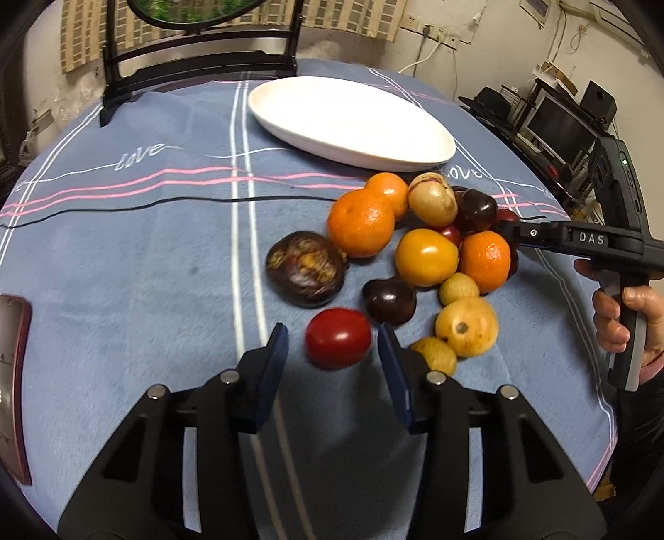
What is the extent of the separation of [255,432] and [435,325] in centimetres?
11.4

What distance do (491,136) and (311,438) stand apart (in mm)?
598

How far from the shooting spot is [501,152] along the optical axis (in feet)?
1.202

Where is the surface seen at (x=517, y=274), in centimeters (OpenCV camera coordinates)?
(17.5, 1.0, 19.3)

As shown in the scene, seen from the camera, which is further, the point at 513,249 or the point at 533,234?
the point at 513,249

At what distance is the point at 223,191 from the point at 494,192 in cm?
30.0

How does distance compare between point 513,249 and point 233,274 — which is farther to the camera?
point 513,249

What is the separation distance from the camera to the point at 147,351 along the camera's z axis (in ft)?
0.343

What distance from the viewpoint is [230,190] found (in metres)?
0.181

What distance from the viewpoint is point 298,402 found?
0.109 metres

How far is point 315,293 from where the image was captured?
0.130m

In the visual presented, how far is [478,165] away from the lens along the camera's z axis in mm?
298

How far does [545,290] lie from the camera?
0.626 ft

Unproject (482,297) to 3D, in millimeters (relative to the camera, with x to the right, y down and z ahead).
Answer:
(115, 26, 169)

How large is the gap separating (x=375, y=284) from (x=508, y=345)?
118 millimetres

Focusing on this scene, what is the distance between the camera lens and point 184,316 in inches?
4.80

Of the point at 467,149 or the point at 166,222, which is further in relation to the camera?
the point at 467,149

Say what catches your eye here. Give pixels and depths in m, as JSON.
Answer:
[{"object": "blue-clothed desk", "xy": [125, 249], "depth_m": 0.135}, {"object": "empty white plate", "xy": [353, 121], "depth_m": 0.293}]
